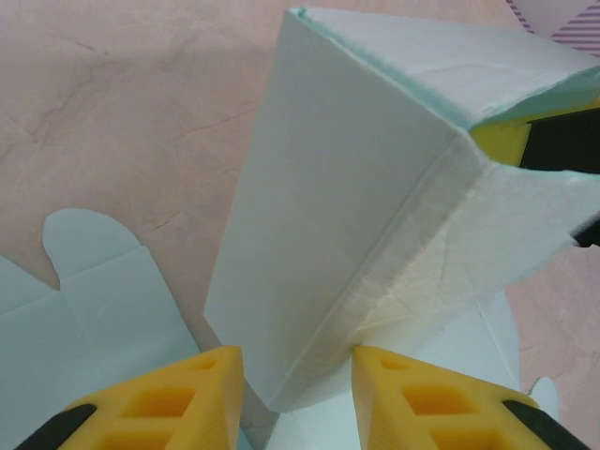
Less than 10 cm from the camera: is that where pixel (x=292, y=203) is?
Answer: yes
Less than 30 cm from the camera: is that where pixel (x=577, y=117) is?
Answer: yes
Less than 14 cm from the camera: is that where pixel (x=91, y=70) is?
Answer: no
Less than 40 cm from the camera: is that where pixel (x=27, y=207) is?
Answer: yes
Less than 4 cm from the camera: is that where pixel (x=361, y=432) is?
Answer: no
